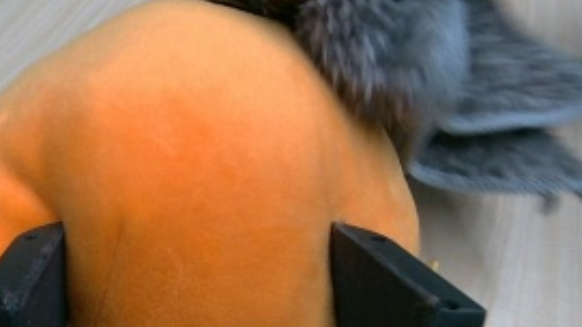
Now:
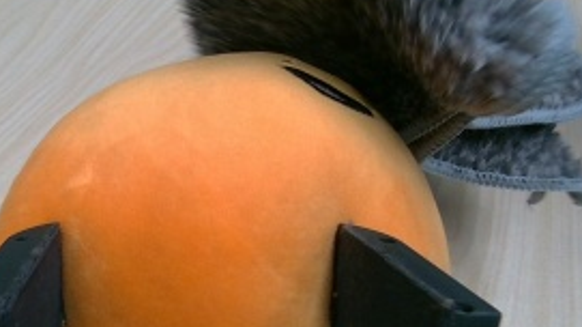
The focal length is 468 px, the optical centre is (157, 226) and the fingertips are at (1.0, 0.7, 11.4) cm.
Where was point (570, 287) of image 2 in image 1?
[576, 290]
